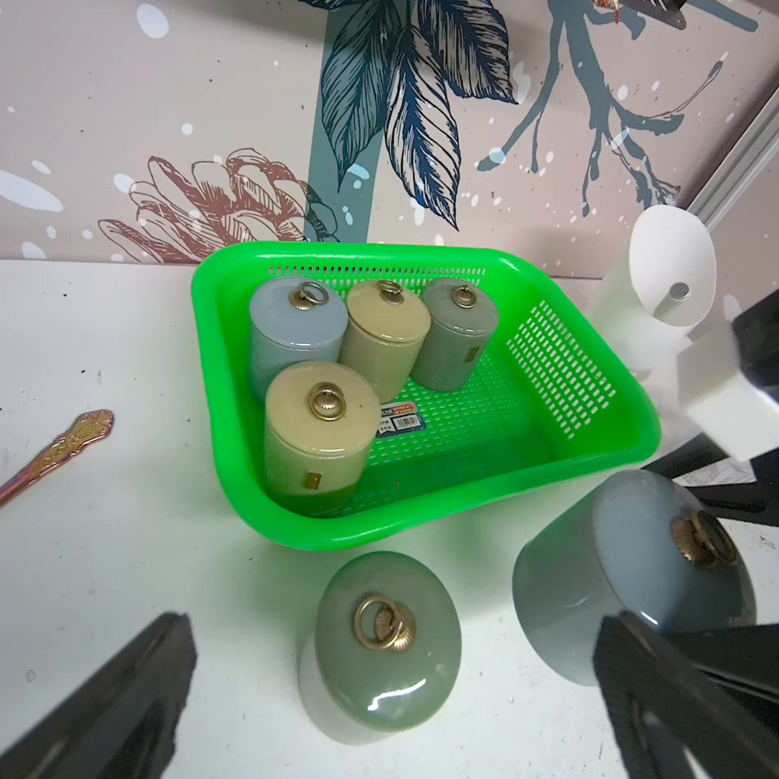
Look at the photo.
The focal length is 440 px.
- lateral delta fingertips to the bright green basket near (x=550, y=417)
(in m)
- 0.168 metres to the right.
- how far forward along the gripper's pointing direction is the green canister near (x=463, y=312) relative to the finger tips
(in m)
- Approx. 0.336 metres.
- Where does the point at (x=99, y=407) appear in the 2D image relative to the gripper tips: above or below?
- Above.
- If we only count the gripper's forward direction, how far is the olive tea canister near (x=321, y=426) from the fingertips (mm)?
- Approx. 176 millimetres.
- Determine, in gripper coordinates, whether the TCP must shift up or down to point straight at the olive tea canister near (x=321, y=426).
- Down.
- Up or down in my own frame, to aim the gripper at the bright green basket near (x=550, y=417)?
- Down.
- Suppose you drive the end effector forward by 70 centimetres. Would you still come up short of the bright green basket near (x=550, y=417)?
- No.
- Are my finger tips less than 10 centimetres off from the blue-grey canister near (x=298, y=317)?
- No.
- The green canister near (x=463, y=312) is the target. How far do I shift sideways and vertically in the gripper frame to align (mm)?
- 63 millimetres to the right, then 45 millimetres down.
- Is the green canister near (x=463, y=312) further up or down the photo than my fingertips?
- Up.
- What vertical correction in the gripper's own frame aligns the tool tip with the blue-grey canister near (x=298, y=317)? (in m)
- 0.026 metres down.
